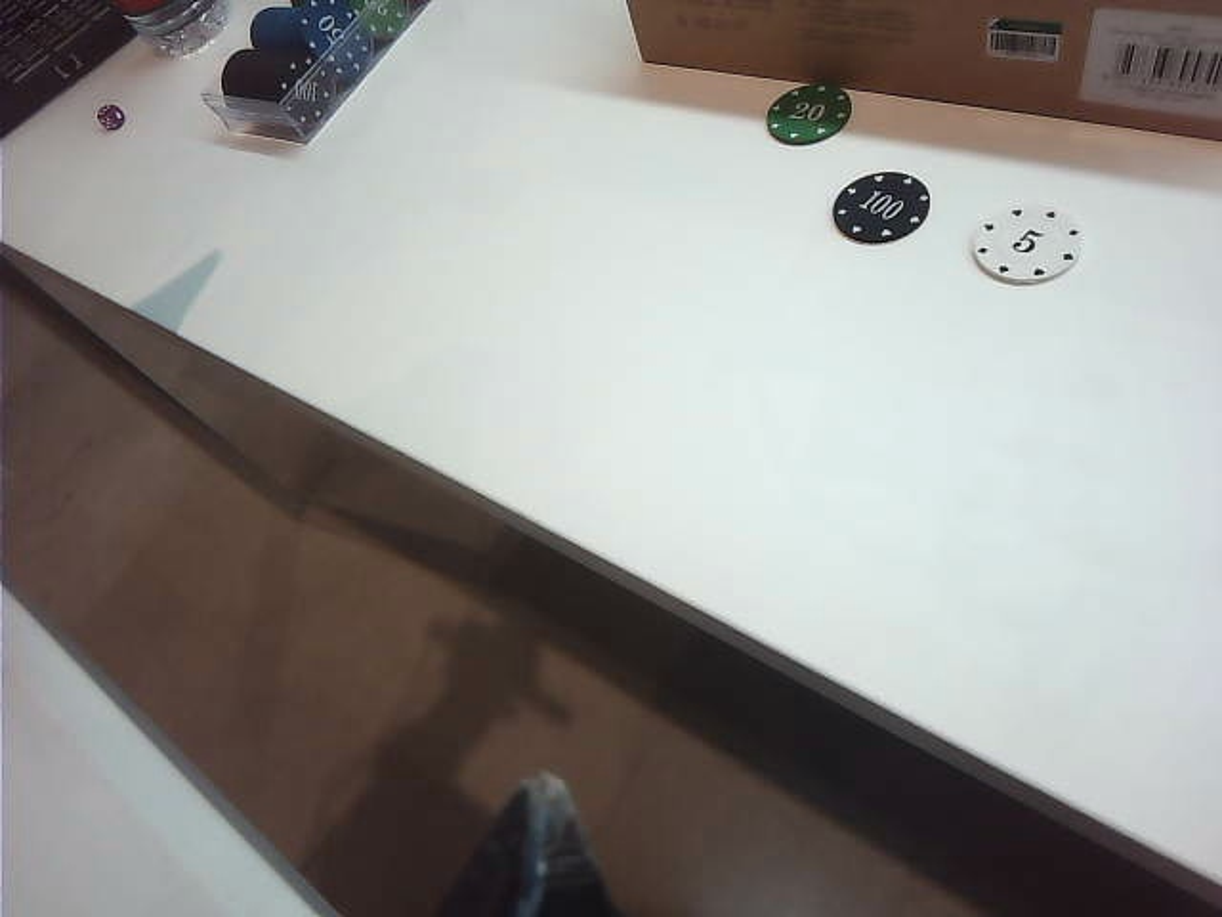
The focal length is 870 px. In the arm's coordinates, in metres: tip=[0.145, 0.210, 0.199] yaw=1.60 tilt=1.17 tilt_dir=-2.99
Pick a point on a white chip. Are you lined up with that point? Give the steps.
White chip: pixel (1028, 243)
Spot straight below the gripper: below the picture
Gap right in the picture ≈ 0.116 m
Gap up in the picture ≈ 0.235 m
Picture right, in the arm's axes = (cos(yaw), sin(yaw)) = (cos(1.60), sin(1.60)) = (-0.029, 1.000)
Picture up, in the arm's axes = (-sin(yaw), cos(yaw)) = (-1.000, -0.029)
Move = gap right × picture right + gap up × picture up = 0.116 × (-0.029, 1.000) + 0.235 × (-1.000, -0.029) = (-0.238, 0.109) m
Target = tip + move = (0.145, 0.210) + (-0.238, 0.109) = (-0.093, 0.319) m
Distance to move = √((-0.238)² + 0.109²) = 0.262 m
Lined up (within 0.02 m)? 0.262 ≥ 0.02, so no
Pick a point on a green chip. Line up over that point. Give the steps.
Green chip: pixel (808, 113)
Spot straight below the gripper: below the picture
Gap right in the picture ≈ 0.044 m
Gap up in the picture ≈ 0.339 m
Picture right, in the arm's axes = (cos(yaw), sin(yaw)) = (cos(1.60), sin(1.60)) = (-0.029, 1.000)
Picture up, in the arm's axes = (-sin(yaw), cos(yaw)) = (-1.000, -0.029)
Move = gap right × picture right + gap up × picture up = 0.044 × (-0.029, 1.000) + 0.339 × (-1.000, -0.029) = (-0.340, 0.034) m
Target = tip + move = (0.145, 0.210) + (-0.340, 0.034) = (-0.195, 0.244) m
Distance to move = √((-0.340)² + 0.034²) = 0.342 m
Already lined up (within 0.02 m)? 0.342 ≥ 0.02, so no
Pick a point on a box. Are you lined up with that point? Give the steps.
Box: pixel (1135, 65)
Spot straight below the gripper: below the picture
Gap right in the picture ≈ 0.165 m
Gap up in the picture ≈ 0.289 m
Picture right, in the arm's axes = (cos(yaw), sin(yaw)) = (cos(1.60), sin(1.60)) = (-0.029, 1.000)
Picture up, in the arm's axes = (-sin(yaw), cos(yaw)) = (-1.000, -0.029)
Move = gap right × picture right + gap up × picture up = 0.165 × (-0.029, 1.000) + 0.289 × (-1.000, -0.029) = (-0.294, 0.157) m
Target = tip + move = (0.145, 0.210) + (-0.294, 0.157) = (-0.149, 0.367) m
Distance to move = √((-0.294)² + 0.157²) = 0.333 m
Lined up (within 0.02 m)? 0.333 ≥ 0.02, so no
